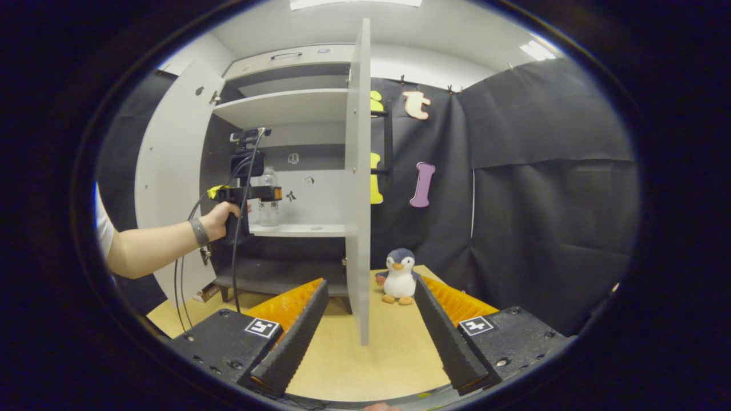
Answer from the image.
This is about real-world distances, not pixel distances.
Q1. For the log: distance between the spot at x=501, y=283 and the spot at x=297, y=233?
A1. Around 109.5 centimeters

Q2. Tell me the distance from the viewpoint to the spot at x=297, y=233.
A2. Around 45.9 centimeters

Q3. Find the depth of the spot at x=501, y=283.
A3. Around 76.4 centimeters

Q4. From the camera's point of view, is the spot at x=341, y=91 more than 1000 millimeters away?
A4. Nope

